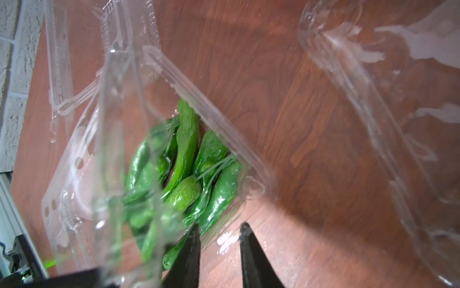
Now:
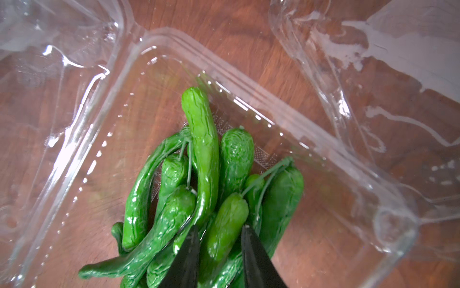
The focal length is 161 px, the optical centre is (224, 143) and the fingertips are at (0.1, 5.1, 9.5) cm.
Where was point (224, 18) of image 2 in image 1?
[257, 38]
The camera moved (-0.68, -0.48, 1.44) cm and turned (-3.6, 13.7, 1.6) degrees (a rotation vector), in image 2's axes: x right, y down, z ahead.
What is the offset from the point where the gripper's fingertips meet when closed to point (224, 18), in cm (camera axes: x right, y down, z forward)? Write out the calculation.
In image 1: (257, 38)
Lens distortion: small
Corrected for the turn = (257, 38) rotated by (3.6, -13.7, -1.6) degrees = (215, 25)
Disparity in x = 215 − 224 = -9 px, too small to triangulate
Estimated depth ≈ 11.3 cm
Right of the camera ≈ -0.1 cm
Down from the camera ≈ -8.1 cm
From the fingertips = (right, down, depth) − fingertips = (-0.1, -8.1, 11.3) − (0.1, 5.1, 9.5) = (-0.2, -13.2, 1.8) cm
If I closed now, would that point be between the fingertips? no
